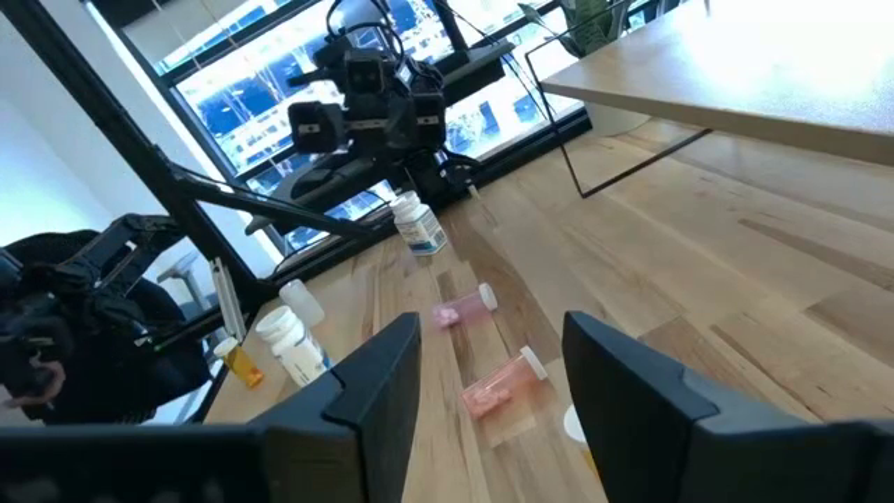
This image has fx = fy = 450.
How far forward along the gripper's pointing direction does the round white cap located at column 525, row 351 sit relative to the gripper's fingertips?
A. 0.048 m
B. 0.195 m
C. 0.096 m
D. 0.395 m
B
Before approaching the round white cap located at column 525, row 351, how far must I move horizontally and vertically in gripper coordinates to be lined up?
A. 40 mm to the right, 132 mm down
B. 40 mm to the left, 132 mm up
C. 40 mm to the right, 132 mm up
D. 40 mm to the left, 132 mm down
A
